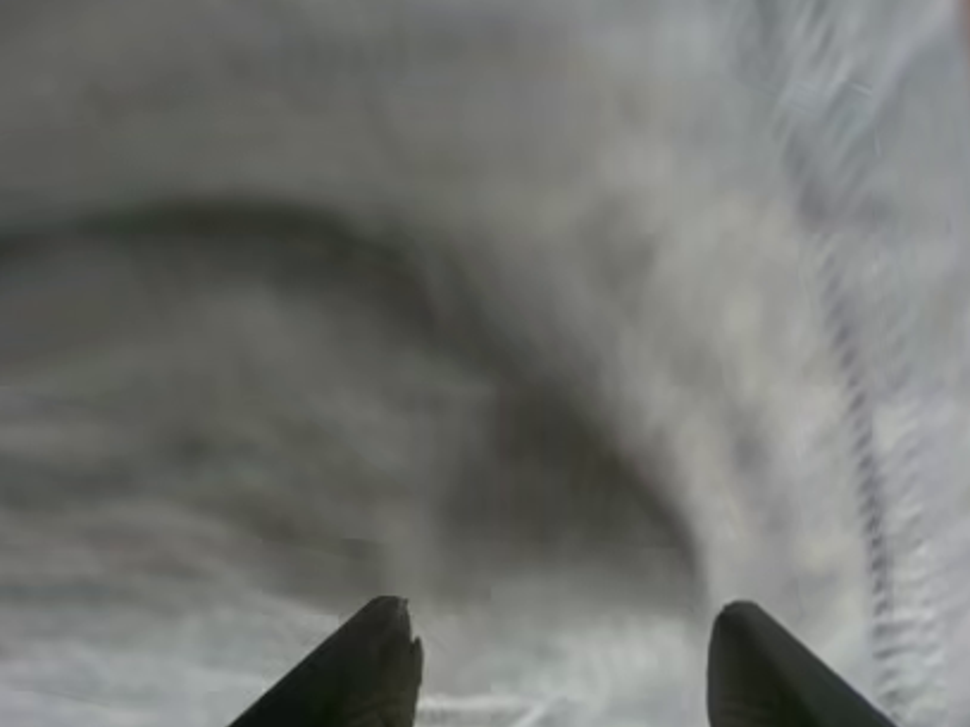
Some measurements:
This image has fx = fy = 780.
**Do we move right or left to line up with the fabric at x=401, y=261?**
Left for the fabric at x=401, y=261.

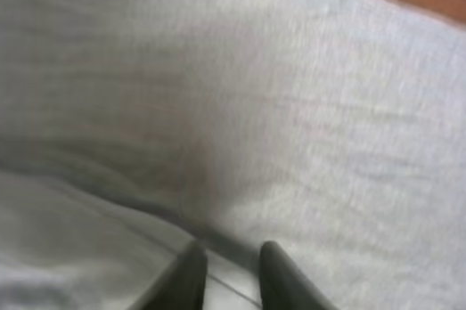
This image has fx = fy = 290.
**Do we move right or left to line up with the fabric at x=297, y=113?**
Right for the fabric at x=297, y=113.

